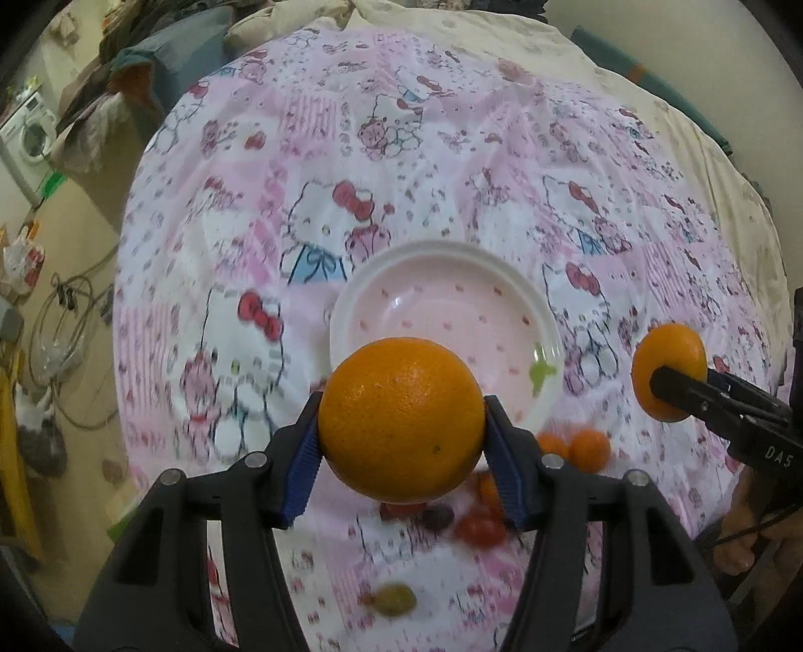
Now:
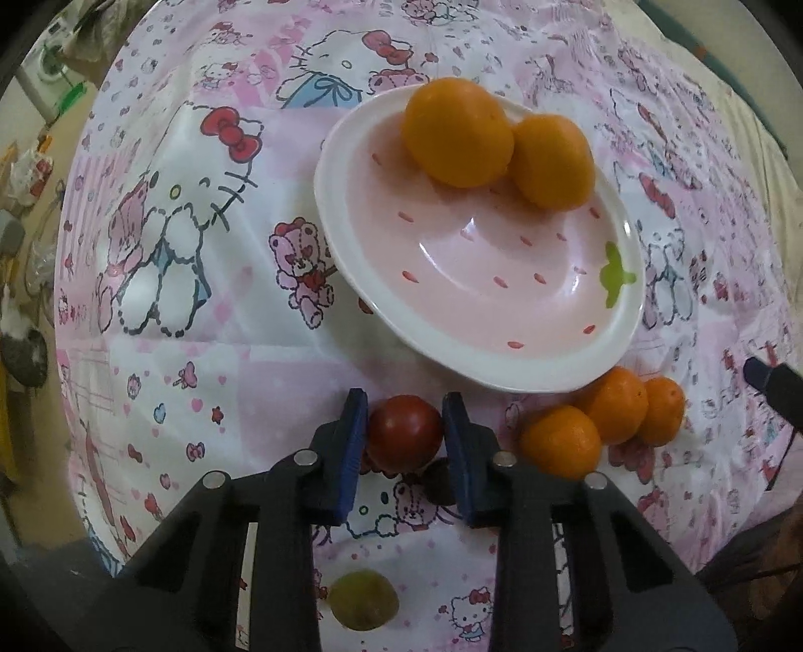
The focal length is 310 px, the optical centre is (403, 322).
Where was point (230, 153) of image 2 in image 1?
[266, 334]
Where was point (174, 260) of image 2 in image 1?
[249, 416]
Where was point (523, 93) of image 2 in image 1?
[464, 223]
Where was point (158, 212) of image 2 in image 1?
[227, 382]
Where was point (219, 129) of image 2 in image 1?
[252, 314]
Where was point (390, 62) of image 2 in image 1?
[358, 218]
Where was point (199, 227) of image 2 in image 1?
[262, 394]
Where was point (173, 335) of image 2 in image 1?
hidden
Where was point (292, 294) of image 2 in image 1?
hidden
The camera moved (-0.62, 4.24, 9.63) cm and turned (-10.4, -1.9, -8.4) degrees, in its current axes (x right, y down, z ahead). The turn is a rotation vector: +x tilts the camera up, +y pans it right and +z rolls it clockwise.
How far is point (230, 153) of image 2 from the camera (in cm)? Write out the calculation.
Match in image 1: (266, 334)
Lens distortion: too large to triangulate
Depth ≈ 12.3 cm
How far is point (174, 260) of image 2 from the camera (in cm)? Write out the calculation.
Match in image 1: (249, 416)
Lens distortion: too large to triangulate
Depth ≈ 11.0 cm
